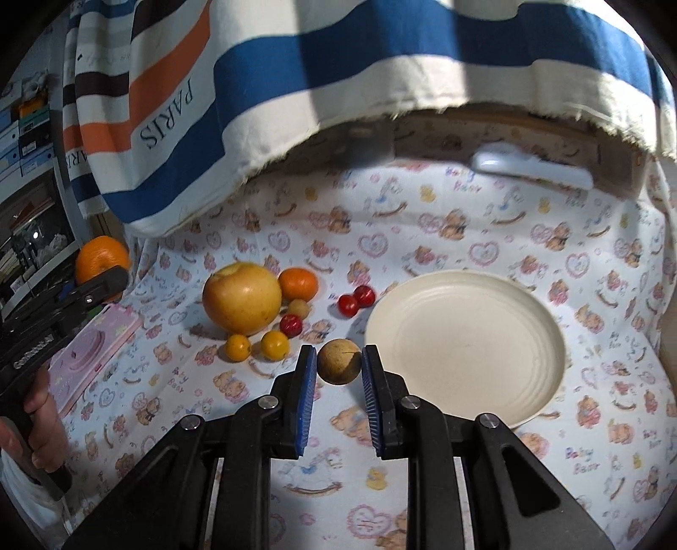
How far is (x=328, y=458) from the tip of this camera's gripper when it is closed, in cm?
9.5

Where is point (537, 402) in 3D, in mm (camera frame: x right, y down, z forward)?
(153, 90, 140)

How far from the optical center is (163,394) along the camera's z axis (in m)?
0.217

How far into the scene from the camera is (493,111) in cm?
26.7

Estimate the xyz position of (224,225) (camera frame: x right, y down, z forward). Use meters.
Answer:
(-0.175, -0.092, 0.364)

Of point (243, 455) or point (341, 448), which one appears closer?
point (243, 455)

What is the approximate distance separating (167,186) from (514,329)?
0.461 m

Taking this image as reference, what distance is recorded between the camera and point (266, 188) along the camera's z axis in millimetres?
304

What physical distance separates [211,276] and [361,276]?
0.584ft

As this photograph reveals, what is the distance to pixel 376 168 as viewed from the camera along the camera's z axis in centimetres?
25.5

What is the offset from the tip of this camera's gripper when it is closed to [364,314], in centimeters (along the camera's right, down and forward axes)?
(2.7, -0.4, 15.5)

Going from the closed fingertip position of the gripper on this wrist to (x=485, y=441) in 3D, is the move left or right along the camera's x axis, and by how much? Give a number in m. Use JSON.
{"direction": "right", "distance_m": 0.040}

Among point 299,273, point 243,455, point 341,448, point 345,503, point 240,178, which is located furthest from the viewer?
point 299,273

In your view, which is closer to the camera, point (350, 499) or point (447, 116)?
point (350, 499)

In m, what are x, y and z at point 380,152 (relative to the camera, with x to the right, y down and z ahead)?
(0.046, -0.147, 0.259)

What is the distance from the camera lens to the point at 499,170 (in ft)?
0.648

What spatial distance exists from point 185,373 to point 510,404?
317mm

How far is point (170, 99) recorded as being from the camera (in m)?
0.221

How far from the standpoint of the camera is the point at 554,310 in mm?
228

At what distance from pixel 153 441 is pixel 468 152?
47.7 cm

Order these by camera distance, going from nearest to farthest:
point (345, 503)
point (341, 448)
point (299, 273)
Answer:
1. point (345, 503)
2. point (341, 448)
3. point (299, 273)

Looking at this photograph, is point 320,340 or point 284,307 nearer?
point 320,340

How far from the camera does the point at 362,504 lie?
12.6 cm

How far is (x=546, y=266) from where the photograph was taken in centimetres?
23.0

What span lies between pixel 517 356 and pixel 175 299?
1.587 feet

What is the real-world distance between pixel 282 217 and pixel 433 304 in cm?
21.0

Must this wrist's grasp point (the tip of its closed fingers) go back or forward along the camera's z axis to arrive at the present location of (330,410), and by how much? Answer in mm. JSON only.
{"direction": "forward", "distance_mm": 65}
